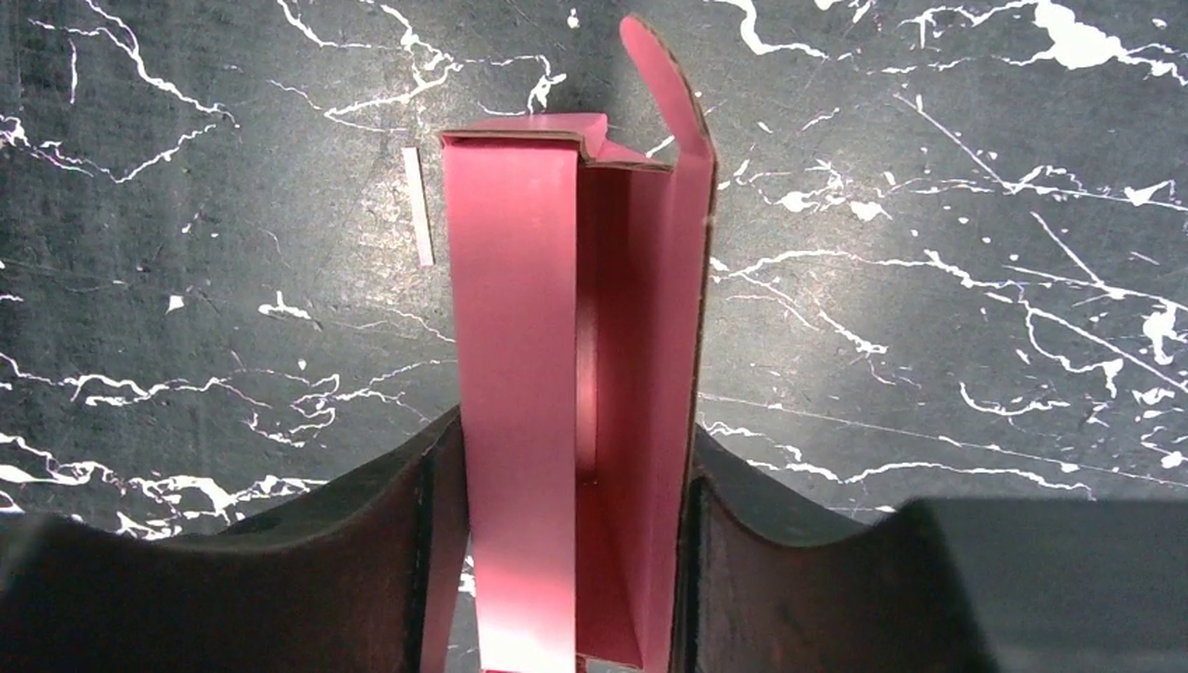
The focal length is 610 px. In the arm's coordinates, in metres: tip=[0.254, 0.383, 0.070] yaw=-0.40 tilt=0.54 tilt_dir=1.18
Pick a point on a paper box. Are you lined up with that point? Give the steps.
Paper box: at (534, 255)
Spot straight below the gripper: (563, 414)
Gap right in the image ≈ -0.002 m
Gap up in the image ≈ 0.046 m
Image right, in the arm's axes = (cos(yaw), sin(yaw)) = (cos(-0.40), sin(-0.40)) = (0.921, -0.389)
Image up, in the arm's axes = (-sin(yaw), cos(yaw)) = (0.389, 0.921)
Move = gap right * image right + gap up * image up = -0.002 * (0.921, -0.389) + 0.046 * (0.389, 0.921) = (0.016, 0.043) m
Target = tip + move = (0.254, 0.383) + (0.016, 0.043) = (0.270, 0.426) m
Distance to move = sqrt(0.016^2 + 0.043^2) = 0.046 m
Lined up (within 0.02 m)? 0.046 >= 0.02, so no
